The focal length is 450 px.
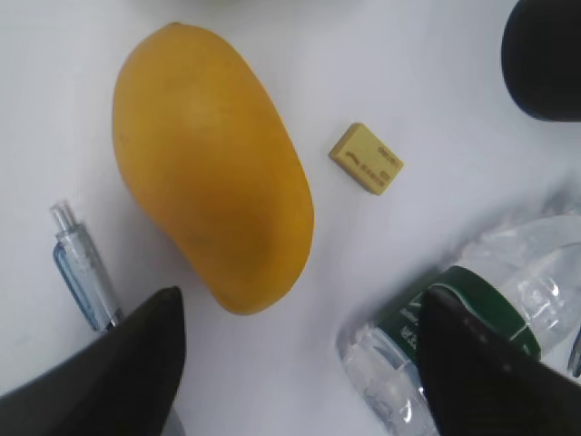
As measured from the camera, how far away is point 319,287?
23.6cm

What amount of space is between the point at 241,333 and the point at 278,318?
0.020 m

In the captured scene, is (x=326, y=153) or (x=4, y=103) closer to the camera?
(x=4, y=103)

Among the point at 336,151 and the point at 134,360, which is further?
the point at 336,151

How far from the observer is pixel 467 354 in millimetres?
91

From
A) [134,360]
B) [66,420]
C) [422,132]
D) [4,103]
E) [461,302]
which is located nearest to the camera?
[66,420]

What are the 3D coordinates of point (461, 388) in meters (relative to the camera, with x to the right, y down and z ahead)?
(0.036, 0.039, 0.094)

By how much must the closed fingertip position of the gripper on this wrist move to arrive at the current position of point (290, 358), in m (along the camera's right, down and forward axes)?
(-0.002, 0.052, 0.118)

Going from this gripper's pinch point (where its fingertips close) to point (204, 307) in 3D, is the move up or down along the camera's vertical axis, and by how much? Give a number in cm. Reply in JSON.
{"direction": "down", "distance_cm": 2.0}

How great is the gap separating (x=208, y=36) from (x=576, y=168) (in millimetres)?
234

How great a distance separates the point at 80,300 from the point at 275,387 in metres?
0.109

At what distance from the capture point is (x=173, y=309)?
10.8cm

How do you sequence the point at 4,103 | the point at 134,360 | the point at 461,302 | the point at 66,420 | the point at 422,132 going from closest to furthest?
1. the point at 66,420
2. the point at 134,360
3. the point at 4,103
4. the point at 461,302
5. the point at 422,132

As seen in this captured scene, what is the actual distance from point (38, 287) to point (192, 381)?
8.5 cm

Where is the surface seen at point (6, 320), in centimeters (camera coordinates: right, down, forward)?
(-12.3, 5.1, 19.5)

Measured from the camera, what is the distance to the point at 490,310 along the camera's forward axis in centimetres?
20.8

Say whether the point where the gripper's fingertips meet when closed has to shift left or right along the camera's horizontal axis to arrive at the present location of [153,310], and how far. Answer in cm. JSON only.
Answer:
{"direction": "left", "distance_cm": 3.3}

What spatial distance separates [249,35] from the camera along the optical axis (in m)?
0.204

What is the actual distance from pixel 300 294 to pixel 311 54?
120 millimetres

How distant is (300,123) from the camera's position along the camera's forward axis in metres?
0.218

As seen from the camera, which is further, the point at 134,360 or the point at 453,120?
the point at 453,120

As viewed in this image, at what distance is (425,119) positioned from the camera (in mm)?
237

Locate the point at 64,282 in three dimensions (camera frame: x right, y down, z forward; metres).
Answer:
(-0.100, 0.036, 0.199)

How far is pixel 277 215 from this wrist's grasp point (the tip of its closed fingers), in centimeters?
5.5

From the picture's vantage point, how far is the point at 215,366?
0.744 feet

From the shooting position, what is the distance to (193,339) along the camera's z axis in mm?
221

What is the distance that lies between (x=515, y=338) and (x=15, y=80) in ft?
0.790
